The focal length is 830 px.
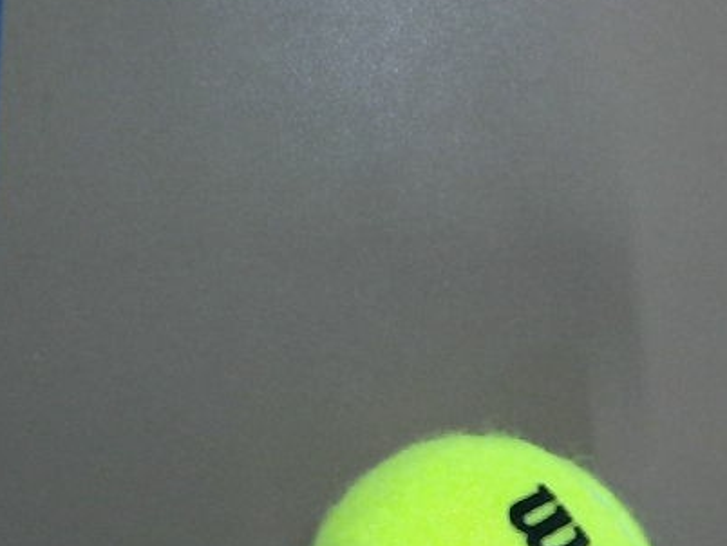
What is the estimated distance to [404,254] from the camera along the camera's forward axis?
0.200 m

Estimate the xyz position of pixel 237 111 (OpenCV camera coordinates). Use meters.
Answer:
(-0.030, -0.039, 0.200)

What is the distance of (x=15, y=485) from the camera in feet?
0.627

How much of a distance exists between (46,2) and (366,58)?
0.254 feet

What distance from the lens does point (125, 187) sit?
19.7 centimetres

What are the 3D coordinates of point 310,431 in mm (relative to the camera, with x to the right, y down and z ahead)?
(-12, 36, 196)

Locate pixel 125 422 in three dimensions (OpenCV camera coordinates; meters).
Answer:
(-0.054, 0.033, 0.194)

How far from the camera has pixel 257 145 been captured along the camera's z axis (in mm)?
200

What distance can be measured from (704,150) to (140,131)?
0.459ft

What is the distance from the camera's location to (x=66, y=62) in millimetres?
198

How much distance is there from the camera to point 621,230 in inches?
8.04

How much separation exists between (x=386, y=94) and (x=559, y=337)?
0.073 metres

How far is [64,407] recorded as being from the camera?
193 millimetres

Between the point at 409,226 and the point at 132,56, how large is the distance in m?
0.078

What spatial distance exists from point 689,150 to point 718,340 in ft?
0.158

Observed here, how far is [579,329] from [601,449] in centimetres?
2.9

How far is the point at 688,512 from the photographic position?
0.201 metres

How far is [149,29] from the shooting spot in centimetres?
20.0
